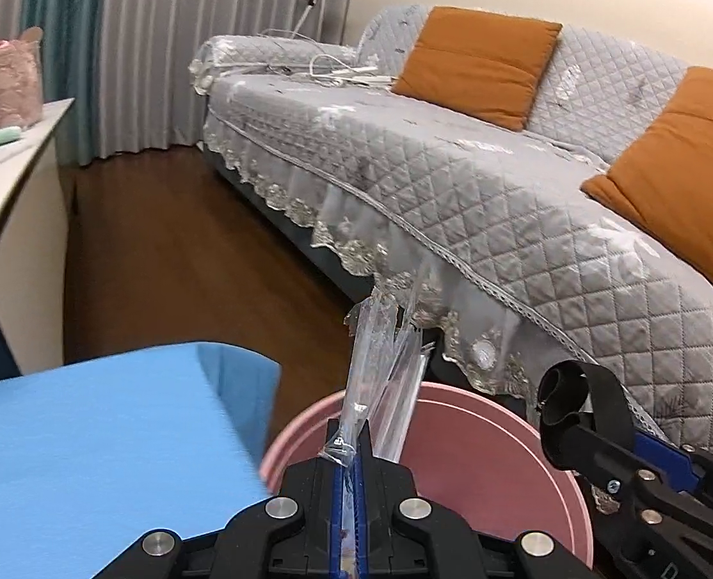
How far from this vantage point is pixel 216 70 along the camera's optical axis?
1269mm

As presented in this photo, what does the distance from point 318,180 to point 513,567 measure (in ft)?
2.569

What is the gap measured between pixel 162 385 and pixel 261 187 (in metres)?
0.864

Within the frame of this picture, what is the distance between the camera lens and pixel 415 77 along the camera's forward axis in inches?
46.50

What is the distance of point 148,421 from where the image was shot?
0.208m

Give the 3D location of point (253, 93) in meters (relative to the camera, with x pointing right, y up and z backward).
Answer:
(-0.283, 0.561, -0.990)

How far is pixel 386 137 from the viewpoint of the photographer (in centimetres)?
61.1

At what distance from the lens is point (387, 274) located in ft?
2.142

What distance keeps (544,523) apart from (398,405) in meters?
0.235

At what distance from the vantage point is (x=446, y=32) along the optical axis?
1.095 meters

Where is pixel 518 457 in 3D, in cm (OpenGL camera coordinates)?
(14.2, -14.3, -29.9)

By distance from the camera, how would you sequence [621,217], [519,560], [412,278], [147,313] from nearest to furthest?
[519,560]
[621,217]
[412,278]
[147,313]

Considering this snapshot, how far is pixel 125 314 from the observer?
741mm

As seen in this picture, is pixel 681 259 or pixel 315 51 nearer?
pixel 681 259

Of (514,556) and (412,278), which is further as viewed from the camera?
(412,278)

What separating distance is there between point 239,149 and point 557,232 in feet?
3.264

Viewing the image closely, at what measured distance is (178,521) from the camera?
16.0cm

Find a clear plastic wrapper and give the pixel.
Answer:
(381, 376)
